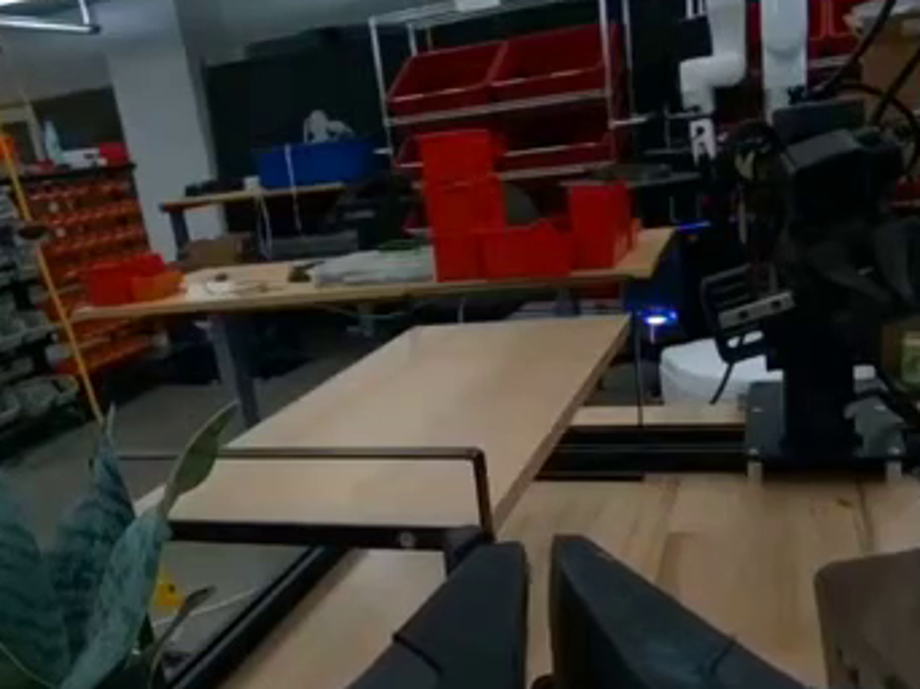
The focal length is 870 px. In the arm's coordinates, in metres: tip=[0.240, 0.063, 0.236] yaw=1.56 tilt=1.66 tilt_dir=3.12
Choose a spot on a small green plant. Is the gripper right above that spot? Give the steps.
Small green plant: at (9, 663)
Where the gripper would land: below the image
Error right in the image: about -0.158 m
Error up in the image: about 0.129 m
Image right, in the arm's axes = (cos(yaw), sin(yaw)) = (cos(1.56), sin(1.56)) = (0.011, 1.000)
Image up, in the arm's axes = (-sin(yaw), cos(yaw)) = (-1.000, 0.011)
Move = error right * image right + error up * image up = -0.158 * (0.011, 1.000) + 0.129 * (-1.000, 0.011) = (-0.131, -0.157) m
New position = tip + move = (0.240, 0.063) + (-0.131, -0.157) = (0.109, -0.094) m
Length of the move = sqrt((-0.131)^2 + (-0.157)^2) = 0.204 m
Lined up (within 0.02 m)? 0.204 >= 0.02, so no
